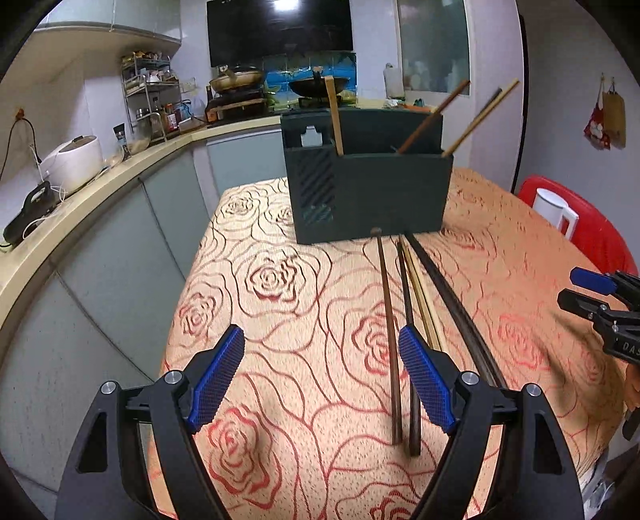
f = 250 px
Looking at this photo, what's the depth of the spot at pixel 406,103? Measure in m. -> 1.246 meters
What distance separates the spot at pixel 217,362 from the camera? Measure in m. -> 0.087 meters
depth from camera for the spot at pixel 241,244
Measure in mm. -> 336 millimeters
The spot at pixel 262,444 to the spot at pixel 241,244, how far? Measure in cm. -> 26.2 centimeters
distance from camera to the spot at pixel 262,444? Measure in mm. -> 138 millimeters
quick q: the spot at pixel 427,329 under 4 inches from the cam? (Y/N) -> N
